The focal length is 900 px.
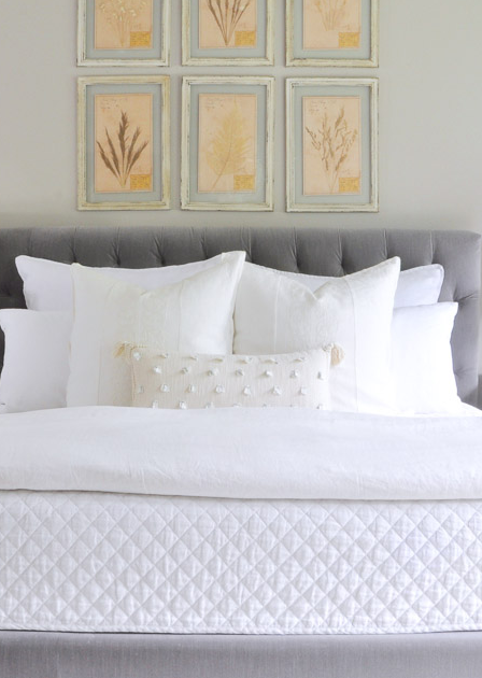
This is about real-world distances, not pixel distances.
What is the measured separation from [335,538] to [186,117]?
7.48ft

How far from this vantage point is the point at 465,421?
2111mm

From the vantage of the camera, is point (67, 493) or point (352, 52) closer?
point (67, 493)

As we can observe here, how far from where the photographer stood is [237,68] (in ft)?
11.6

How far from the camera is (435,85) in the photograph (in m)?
3.56

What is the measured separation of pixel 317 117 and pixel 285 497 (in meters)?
2.22

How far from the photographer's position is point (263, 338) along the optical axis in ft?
9.11

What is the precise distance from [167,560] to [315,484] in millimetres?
306

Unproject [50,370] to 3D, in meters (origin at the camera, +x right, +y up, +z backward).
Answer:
(-0.63, -0.10, -2.94)

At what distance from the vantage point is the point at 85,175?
3540 mm

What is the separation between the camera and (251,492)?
1672 millimetres

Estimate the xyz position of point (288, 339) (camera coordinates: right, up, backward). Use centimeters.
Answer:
(15, 0, -275)

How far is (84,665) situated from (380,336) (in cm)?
148

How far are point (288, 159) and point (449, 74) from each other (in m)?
0.73

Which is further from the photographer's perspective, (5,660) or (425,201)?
(425,201)

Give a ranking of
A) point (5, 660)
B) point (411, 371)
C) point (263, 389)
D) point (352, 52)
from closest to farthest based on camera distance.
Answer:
1. point (5, 660)
2. point (263, 389)
3. point (411, 371)
4. point (352, 52)

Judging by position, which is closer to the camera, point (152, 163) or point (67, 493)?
point (67, 493)

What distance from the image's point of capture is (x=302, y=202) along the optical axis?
3565 mm

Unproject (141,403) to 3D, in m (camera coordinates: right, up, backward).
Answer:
(-0.27, -0.17, -2.41)

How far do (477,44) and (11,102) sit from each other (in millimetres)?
1883

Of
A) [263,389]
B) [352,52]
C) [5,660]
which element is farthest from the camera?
[352,52]

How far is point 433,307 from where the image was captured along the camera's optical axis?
3.14m

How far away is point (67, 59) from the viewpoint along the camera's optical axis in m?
3.54
